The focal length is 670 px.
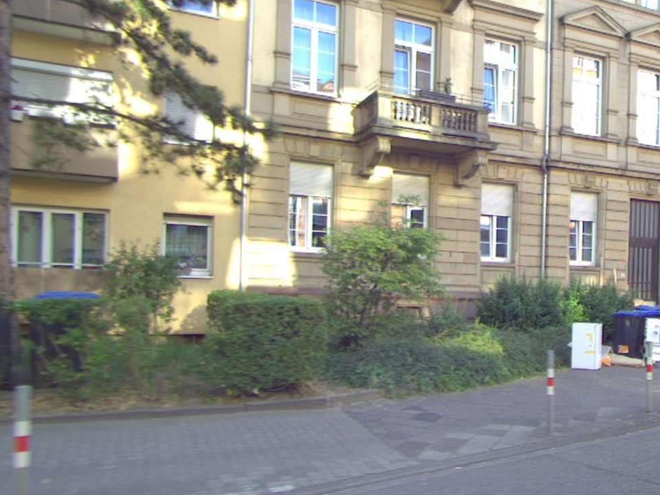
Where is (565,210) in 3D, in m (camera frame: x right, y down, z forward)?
(6.77, -1.05, 18.58)

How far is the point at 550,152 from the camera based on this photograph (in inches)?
714

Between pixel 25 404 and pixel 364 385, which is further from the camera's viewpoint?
pixel 364 385

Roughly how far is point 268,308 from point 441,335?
162 inches

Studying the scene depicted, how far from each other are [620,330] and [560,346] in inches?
69.8

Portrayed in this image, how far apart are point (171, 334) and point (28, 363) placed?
547 centimetres

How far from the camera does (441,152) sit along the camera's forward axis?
682 inches

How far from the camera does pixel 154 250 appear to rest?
13845mm

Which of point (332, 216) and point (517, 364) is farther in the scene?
point (332, 216)

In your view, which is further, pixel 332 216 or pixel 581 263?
pixel 581 263

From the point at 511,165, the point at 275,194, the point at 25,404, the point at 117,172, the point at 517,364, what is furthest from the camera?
the point at 511,165

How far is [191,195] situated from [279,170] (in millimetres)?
2066

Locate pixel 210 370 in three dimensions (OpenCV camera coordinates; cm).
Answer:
(-138, 141, 824)

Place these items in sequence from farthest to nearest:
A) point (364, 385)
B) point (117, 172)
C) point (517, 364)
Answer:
point (117, 172) > point (517, 364) > point (364, 385)

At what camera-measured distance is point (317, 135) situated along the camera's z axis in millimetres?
16377

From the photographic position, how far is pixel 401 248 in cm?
1113

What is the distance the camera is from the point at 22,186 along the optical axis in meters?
14.5

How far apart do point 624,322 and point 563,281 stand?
3.18 metres

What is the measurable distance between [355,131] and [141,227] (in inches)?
204

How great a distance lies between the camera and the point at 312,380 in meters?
9.05

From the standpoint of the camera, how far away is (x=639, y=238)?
64.1 feet

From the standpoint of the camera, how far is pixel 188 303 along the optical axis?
15.3 meters

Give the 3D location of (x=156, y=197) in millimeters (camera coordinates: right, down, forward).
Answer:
(-3606, -1001, 15212)
